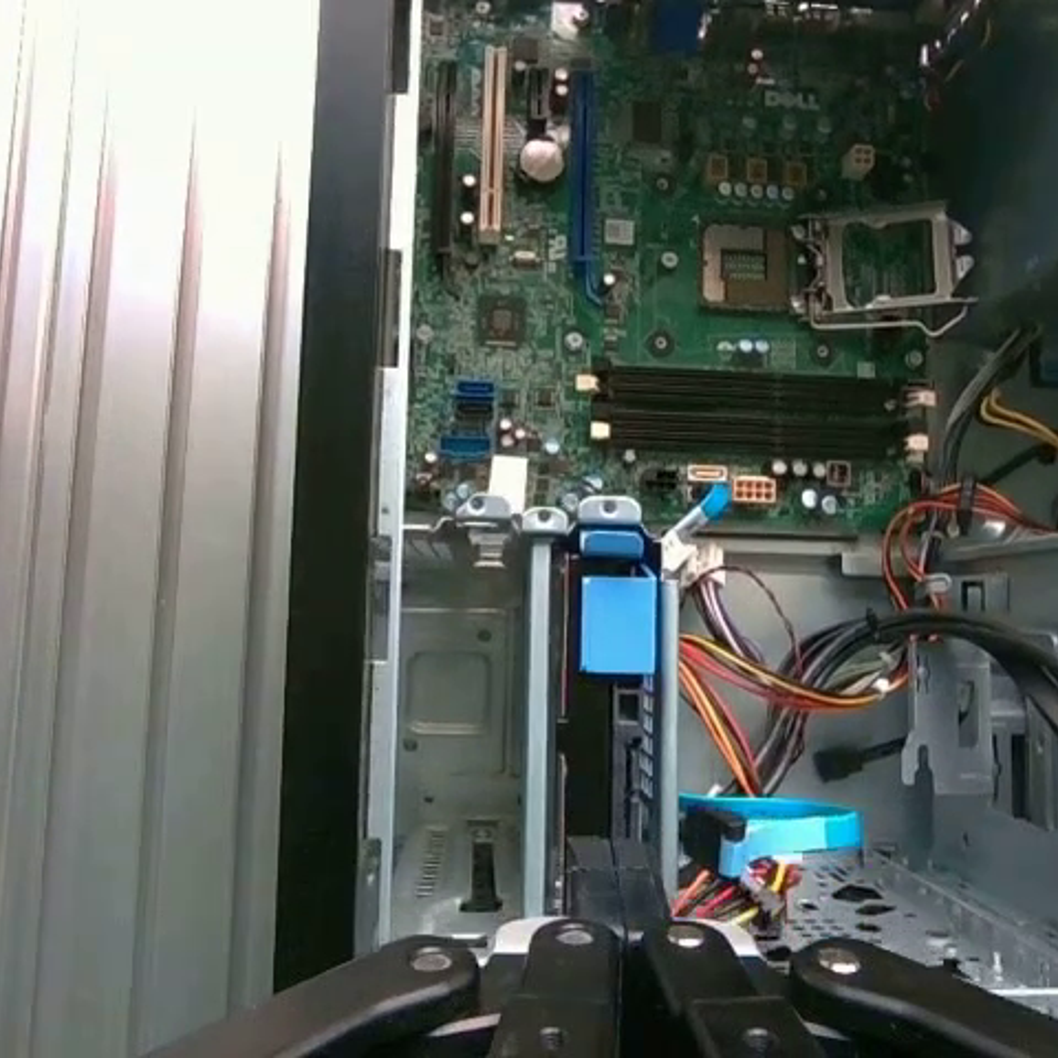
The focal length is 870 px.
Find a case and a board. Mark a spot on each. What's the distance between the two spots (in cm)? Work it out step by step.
Case: at (450, 761), depth ≈ 38.1 cm
Board: at (732, 221), depth ≈ 39.8 cm
Offset across the image ≈ 27.4 cm
Depth offset = 39.8 − 38.1 = 1.7 cm
Distance = √(offset across the image² + depth offset²) = √(27.4² + 1.7²) = 27.5 cm
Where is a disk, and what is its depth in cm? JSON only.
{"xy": [611, 761], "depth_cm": 23.8}
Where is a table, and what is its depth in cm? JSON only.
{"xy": [117, 664], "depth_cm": 37.9}
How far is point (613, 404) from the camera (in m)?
0.381
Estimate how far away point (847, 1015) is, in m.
0.102
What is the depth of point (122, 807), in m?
0.374
